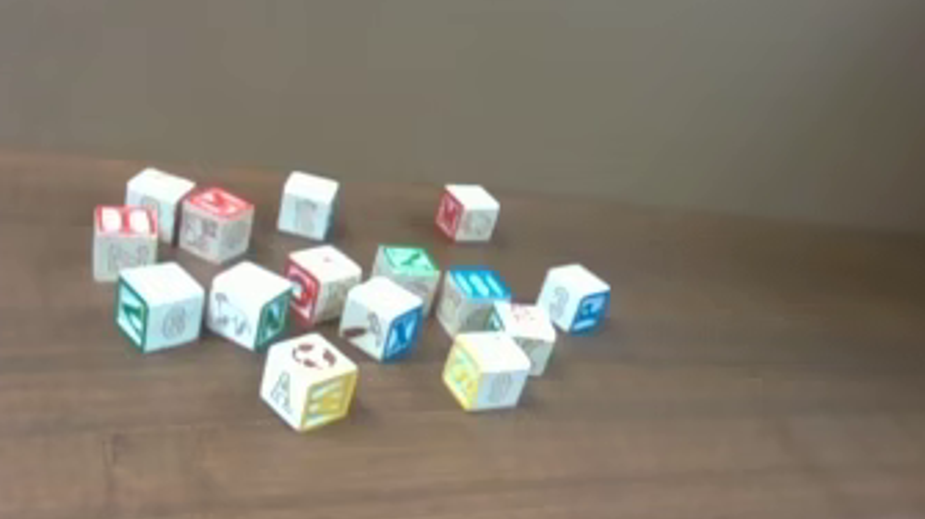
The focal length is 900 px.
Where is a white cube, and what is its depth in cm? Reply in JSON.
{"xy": [385, 310], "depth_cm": 46.2}
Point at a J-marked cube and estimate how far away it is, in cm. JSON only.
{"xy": [310, 374], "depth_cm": 39.7}
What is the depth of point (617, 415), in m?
0.490
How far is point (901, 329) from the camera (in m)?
0.707
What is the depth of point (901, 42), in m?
0.783
